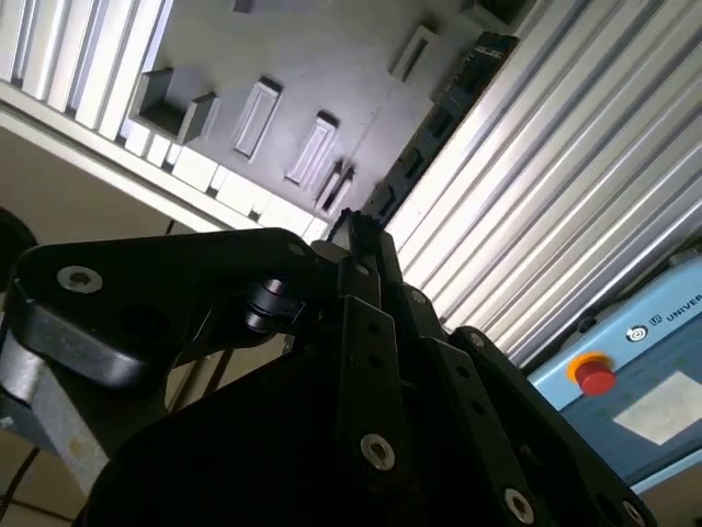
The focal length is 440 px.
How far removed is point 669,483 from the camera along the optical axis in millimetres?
495

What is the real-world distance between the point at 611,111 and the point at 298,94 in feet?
0.754

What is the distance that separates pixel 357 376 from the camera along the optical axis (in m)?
0.075

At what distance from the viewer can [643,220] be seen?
356 millimetres

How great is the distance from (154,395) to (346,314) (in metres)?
0.039

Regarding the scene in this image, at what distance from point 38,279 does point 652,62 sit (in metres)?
0.378

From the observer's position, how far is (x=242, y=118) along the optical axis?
1.030 feet

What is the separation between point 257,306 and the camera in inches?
4.06

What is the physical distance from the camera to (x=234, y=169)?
340mm

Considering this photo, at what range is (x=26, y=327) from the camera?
6.5 cm

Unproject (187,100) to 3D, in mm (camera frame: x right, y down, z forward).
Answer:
(-119, -119, 316)

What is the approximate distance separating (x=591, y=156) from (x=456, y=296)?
0.520ft

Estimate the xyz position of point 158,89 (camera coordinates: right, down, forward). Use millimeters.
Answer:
(-132, -120, 298)

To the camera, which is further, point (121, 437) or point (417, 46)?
point (417, 46)

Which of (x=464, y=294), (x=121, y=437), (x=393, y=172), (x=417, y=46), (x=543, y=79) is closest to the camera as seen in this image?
(x=121, y=437)

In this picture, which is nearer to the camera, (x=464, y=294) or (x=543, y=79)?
(x=543, y=79)

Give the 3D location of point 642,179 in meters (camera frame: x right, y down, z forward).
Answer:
(0.231, -0.066, 0.340)

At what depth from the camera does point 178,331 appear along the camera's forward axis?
72 mm

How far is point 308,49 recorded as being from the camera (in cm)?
29.8

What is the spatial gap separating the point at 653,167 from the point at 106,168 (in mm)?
436

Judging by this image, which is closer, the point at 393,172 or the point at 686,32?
the point at 393,172

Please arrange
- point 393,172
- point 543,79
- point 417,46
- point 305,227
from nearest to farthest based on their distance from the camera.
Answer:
point 393,172, point 417,46, point 543,79, point 305,227

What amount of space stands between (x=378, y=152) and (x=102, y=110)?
0.710ft
